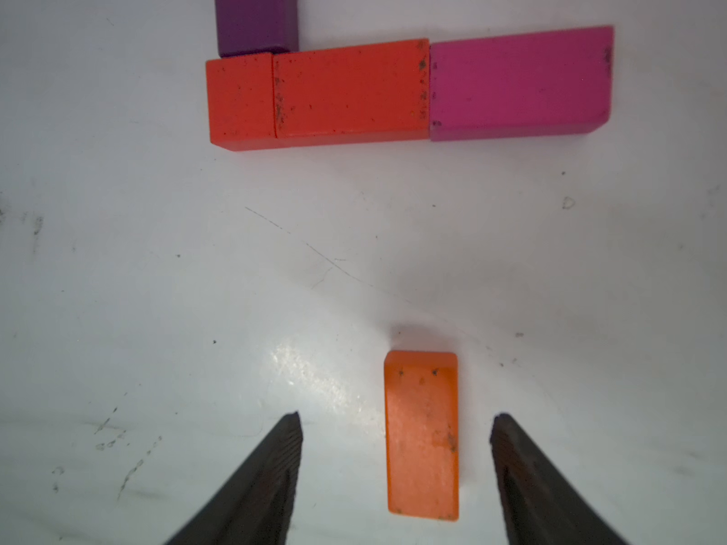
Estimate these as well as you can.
estimated width of the orange block seen at x=421, y=434 = 1.1 inches
depth reading for the orange block seen at x=421, y=434 = 4.6 inches
